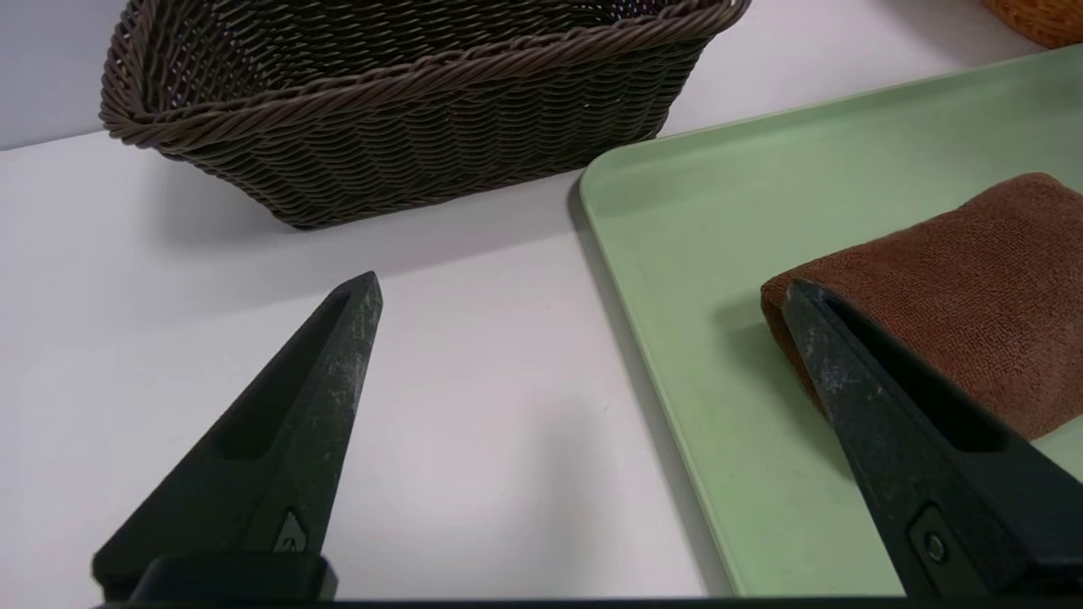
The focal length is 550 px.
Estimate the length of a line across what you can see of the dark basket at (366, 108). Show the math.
Actual span: about 26.9 cm
Edges: (101, 114), (666, 114)
Apparent span = 666 - 101 = 565 px
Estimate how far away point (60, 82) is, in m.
0.380
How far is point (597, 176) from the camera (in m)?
0.313
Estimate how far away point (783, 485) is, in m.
0.209
